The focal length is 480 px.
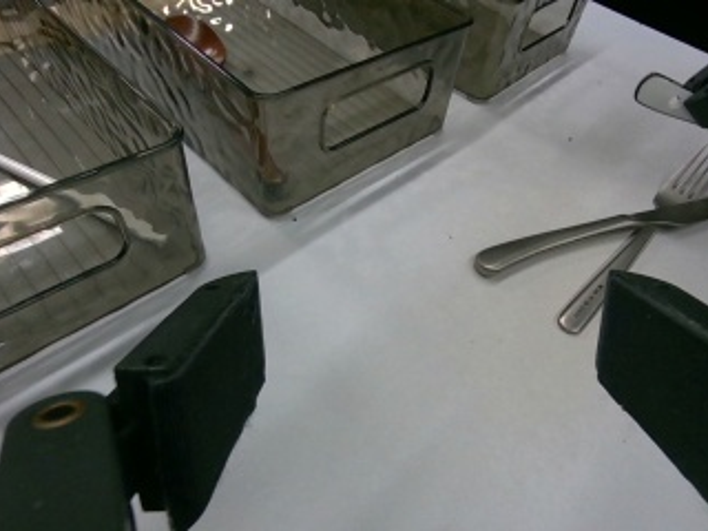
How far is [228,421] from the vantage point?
0.274 ft

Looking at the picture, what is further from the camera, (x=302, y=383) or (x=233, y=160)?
(x=233, y=160)

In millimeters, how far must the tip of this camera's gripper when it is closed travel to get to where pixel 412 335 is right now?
120

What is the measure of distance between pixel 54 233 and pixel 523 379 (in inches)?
9.34

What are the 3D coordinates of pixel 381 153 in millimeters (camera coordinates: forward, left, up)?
(297, -18, 69)

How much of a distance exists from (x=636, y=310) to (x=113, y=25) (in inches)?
12.62

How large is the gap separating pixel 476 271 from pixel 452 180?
0.238 ft

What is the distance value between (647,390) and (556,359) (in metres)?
0.152

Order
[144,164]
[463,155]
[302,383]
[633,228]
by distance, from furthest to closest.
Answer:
[463,155] > [633,228] > [302,383] > [144,164]

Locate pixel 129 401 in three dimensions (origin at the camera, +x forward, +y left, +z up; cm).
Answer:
(6.7, 3.0, -1.8)

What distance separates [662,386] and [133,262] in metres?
0.198

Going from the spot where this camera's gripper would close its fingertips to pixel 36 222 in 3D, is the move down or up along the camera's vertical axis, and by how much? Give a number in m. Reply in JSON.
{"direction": "up", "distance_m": 0.021}

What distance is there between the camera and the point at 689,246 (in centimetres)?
28.1

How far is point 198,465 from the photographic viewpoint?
7.2 cm

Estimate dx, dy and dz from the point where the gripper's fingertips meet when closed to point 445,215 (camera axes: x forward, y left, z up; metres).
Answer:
(0.169, -0.035, 0.036)

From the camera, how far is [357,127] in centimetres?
31.4

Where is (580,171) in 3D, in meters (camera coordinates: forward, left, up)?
(0.318, -0.157, 0.065)

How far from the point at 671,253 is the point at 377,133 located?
0.192 m

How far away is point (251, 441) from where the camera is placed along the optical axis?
0.633 feet

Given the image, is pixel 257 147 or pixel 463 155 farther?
pixel 463 155

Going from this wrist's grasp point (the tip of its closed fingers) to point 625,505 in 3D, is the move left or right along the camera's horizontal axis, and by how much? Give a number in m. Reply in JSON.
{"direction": "right", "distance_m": 0.090}

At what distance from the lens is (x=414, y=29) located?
1.017 feet

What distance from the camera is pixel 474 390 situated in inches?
8.36

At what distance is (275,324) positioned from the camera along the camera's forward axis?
227 mm

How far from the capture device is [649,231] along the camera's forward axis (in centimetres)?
28.1

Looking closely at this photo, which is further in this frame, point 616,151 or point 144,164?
point 616,151

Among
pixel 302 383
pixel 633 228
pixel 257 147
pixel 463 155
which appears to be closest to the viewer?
pixel 302 383
